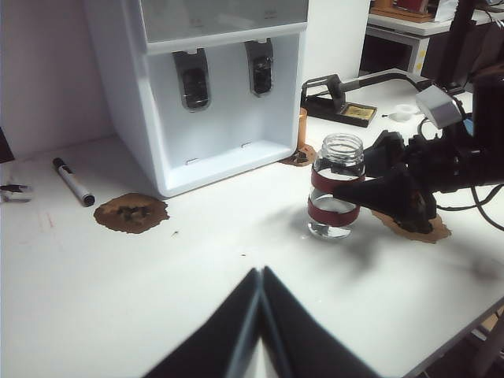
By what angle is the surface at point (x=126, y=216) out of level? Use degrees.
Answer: around 1 deg
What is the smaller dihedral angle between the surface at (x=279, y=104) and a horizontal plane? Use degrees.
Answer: around 87 deg
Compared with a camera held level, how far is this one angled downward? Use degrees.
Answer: around 36 deg
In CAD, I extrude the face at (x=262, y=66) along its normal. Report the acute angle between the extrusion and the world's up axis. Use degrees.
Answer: around 82 deg
